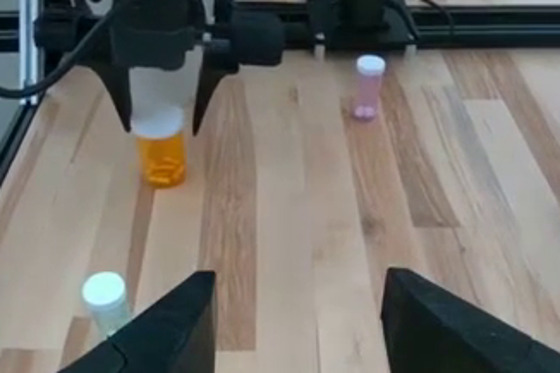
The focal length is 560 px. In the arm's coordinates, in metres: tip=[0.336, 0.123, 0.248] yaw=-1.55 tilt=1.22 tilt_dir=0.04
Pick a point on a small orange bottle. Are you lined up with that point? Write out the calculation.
Small orange bottle: pixel (157, 128)
Where the gripper would land if lowered straight down: below the image
Error right in the image ≈ -0.095 m
Error up in the image ≈ 0.310 m
Image right, in the arm's axes = (cos(yaw), sin(yaw)) = (cos(-1.55), sin(-1.55)) = (0.021, -1.000)
Image up, in the arm's axes = (-sin(yaw), cos(yaw)) = (1.000, 0.021)
Move = error right · image right + error up · image up = -0.095 · (0.021, -1.000) + 0.310 · (1.000, 0.021) = (0.308, 0.102) m
Target = tip + move = (0.336, 0.123) + (0.308, 0.102) = (0.644, 0.225) m
Distance to move = √(0.308² + 0.102²) = 0.324 m
Lined up (within 0.02 m)? 0.324 ≥ 0.02, so no
